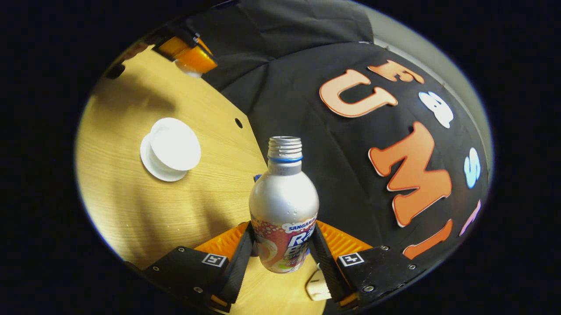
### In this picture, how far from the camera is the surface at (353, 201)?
Somewhere near 41.8 cm.

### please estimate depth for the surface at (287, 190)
It's about 9.6 cm away.

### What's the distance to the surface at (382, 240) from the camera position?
I'd say 32.3 cm.

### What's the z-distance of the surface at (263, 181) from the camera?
That's 10.3 cm.

